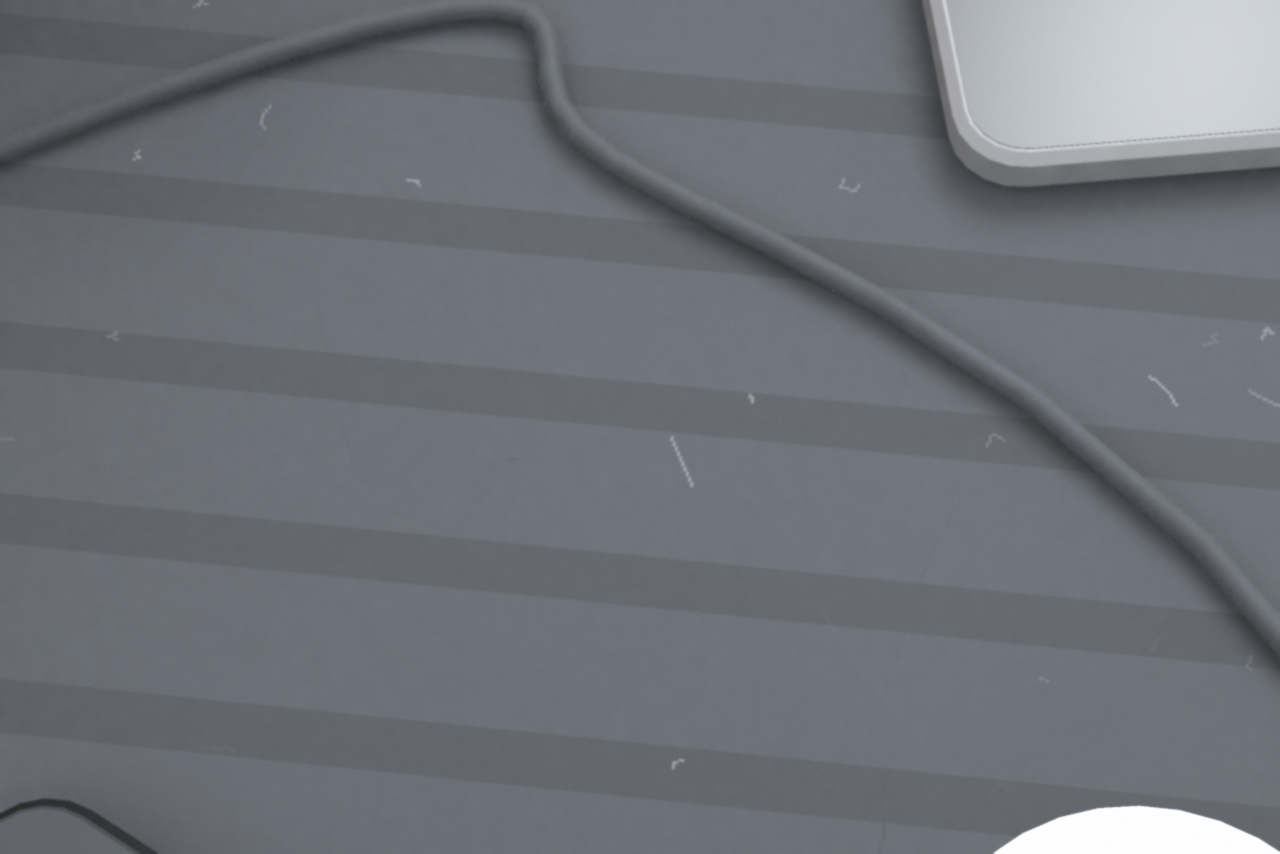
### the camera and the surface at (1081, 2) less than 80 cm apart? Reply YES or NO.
YES

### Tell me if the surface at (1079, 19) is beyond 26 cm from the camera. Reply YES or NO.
YES

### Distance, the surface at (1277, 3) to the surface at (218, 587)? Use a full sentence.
The direct distance between the surface at (1277, 3) and the surface at (218, 587) works out to 17.5 cm.

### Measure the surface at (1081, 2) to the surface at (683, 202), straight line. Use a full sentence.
Measured in 3D, the distance from the surface at (1081, 2) to the surface at (683, 202) is 6.7 cm.

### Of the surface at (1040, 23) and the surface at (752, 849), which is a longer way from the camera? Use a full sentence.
Comparing the surface at (752, 849) and the surface at (1040, 23), the more distant object is the surface at (1040, 23).

